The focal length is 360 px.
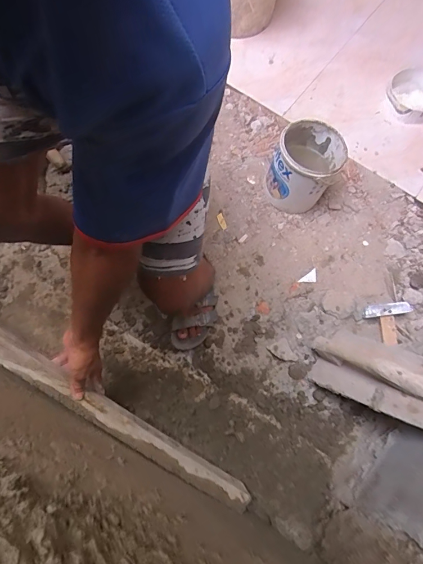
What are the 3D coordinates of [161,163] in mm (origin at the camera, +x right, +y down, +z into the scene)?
(-40, -96, 295)

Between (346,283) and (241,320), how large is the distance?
12.37 inches

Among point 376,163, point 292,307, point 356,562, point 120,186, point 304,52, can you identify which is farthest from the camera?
point 304,52

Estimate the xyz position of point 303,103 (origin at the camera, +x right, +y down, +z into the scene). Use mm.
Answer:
(301, -583, 1193)

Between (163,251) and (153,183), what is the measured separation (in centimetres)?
19.7

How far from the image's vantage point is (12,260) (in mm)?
983

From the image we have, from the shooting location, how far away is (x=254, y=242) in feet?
3.404

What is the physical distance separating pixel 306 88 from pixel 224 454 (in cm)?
113.2

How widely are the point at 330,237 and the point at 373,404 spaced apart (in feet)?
1.645

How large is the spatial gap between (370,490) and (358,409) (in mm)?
238

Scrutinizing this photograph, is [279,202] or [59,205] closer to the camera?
[59,205]

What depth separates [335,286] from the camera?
3.266 ft

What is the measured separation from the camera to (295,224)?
3.496ft

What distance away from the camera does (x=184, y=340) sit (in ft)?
3.084

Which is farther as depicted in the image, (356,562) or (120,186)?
(356,562)

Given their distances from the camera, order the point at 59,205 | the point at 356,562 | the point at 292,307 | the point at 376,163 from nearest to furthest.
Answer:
the point at 356,562 < the point at 59,205 < the point at 292,307 < the point at 376,163

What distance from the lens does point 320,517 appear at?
2.546 ft

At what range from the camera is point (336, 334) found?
36.41 inches

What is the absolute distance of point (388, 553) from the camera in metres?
0.547

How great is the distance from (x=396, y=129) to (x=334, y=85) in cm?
24.7

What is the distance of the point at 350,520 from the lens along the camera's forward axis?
2.229ft

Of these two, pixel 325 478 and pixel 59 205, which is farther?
pixel 325 478

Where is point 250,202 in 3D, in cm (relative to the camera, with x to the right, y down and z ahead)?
(11.2, -23.2, 106.2)
